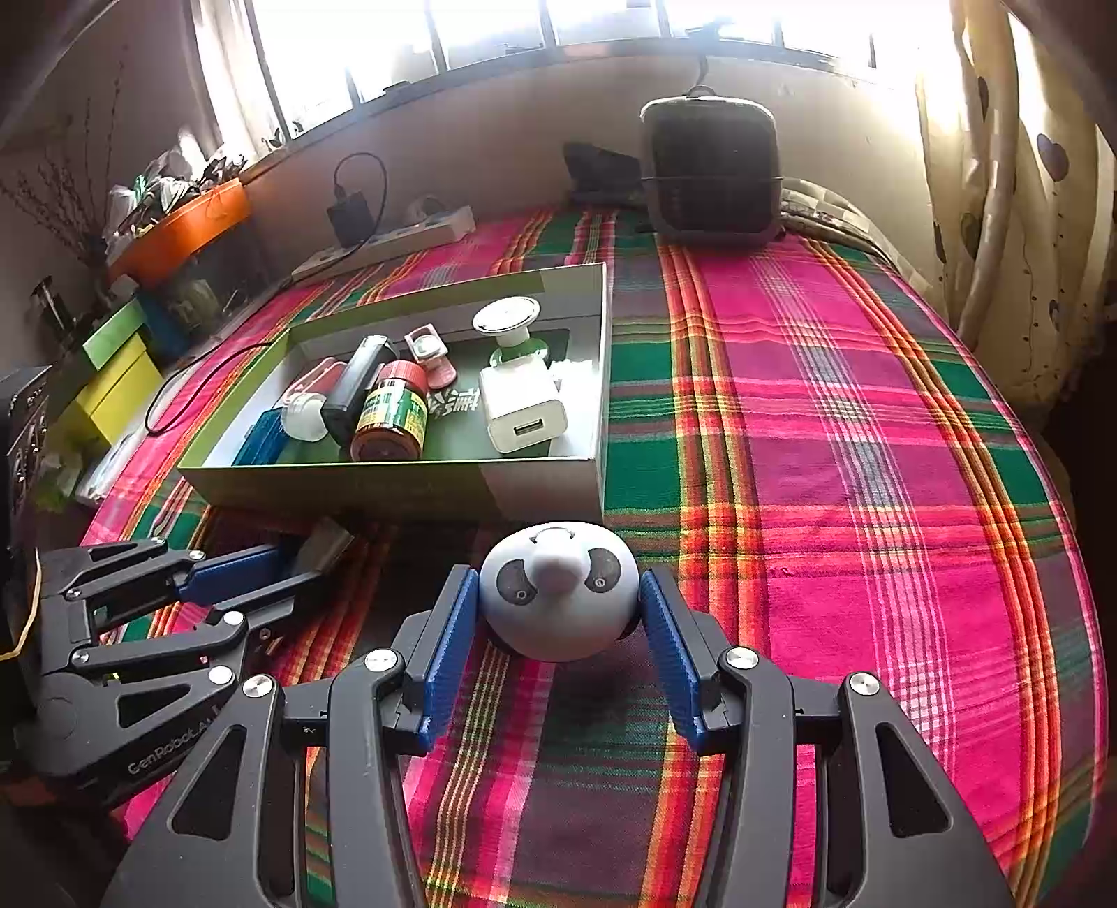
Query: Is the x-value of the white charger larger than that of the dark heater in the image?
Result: no
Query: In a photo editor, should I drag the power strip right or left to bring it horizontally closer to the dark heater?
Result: right
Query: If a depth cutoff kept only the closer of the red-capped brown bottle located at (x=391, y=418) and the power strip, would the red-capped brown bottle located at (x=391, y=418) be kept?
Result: yes
